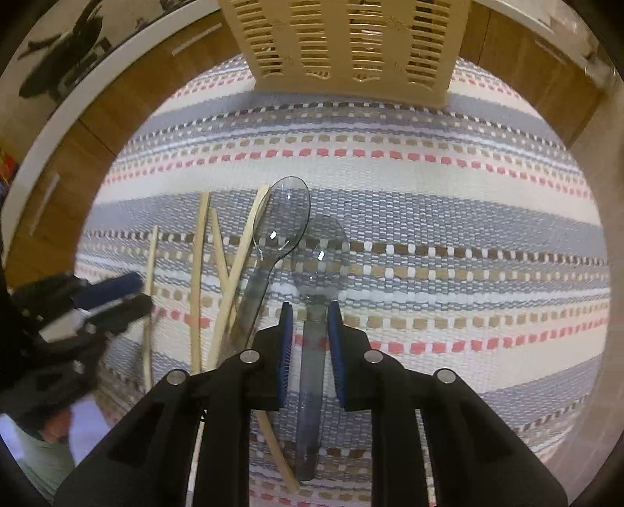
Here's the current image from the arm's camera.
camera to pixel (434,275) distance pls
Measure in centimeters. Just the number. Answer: 12.8
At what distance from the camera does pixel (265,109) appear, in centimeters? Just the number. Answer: 18.8
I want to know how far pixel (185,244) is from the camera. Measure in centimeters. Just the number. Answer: 16.1
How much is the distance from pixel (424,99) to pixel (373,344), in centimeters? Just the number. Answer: 19.7
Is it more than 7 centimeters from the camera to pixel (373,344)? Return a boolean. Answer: true
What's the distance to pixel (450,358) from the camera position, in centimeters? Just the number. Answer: 11.3
